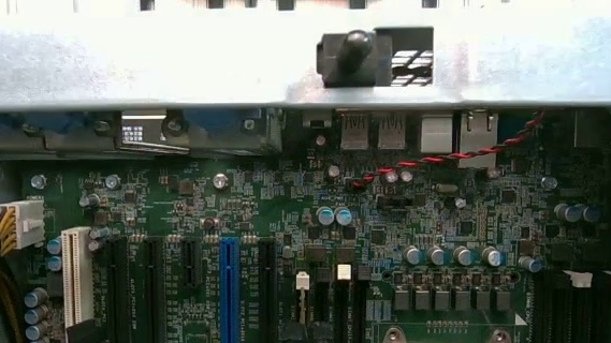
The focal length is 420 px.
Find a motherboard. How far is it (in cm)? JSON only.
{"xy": [425, 263], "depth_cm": 22.5}
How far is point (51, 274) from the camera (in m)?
0.231
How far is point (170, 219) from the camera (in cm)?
23.1
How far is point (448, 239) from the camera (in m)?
0.224
